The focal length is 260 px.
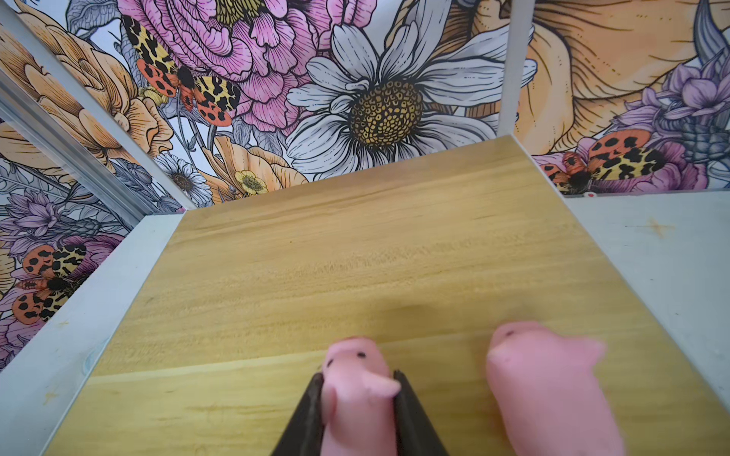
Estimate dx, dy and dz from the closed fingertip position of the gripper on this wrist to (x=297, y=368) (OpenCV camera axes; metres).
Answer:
(-0.029, 0.008, 0.031)

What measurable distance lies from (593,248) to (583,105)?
0.848 ft

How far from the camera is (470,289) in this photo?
0.417ft

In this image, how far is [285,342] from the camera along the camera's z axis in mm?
135

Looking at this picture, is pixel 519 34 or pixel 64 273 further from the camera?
pixel 64 273

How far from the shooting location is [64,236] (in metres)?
0.517

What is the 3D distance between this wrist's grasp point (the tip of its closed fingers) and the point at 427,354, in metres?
0.038

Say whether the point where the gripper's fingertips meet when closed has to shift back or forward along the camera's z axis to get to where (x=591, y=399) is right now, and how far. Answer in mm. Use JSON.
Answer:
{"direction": "back", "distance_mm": 21}

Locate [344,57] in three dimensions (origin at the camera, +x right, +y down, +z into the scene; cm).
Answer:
(-1.7, -20.4, 30.3)

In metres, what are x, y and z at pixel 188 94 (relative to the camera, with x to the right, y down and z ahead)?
(-0.256, -0.206, 0.384)

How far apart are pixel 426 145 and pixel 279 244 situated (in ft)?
0.873

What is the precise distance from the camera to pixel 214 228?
0.216 metres

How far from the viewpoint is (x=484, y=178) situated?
0.172m

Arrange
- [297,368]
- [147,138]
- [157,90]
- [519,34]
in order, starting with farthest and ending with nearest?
1. [147,138]
2. [157,90]
3. [519,34]
4. [297,368]

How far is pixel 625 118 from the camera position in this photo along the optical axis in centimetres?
28.8

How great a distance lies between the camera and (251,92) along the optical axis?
0.360 meters

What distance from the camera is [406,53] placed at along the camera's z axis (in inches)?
11.28

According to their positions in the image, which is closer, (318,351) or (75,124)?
(318,351)

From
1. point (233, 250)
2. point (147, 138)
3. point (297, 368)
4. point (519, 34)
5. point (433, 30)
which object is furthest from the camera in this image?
point (147, 138)

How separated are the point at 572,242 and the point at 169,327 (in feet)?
0.775

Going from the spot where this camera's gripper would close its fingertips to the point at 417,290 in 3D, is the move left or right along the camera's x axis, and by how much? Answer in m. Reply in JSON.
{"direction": "right", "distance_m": 0.032}

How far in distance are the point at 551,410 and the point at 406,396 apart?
0.042m

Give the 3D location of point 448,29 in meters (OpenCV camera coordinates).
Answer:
(0.093, -0.204, 0.263)

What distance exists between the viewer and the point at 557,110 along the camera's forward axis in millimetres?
295

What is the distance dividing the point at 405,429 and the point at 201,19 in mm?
432

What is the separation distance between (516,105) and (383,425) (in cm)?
20.2
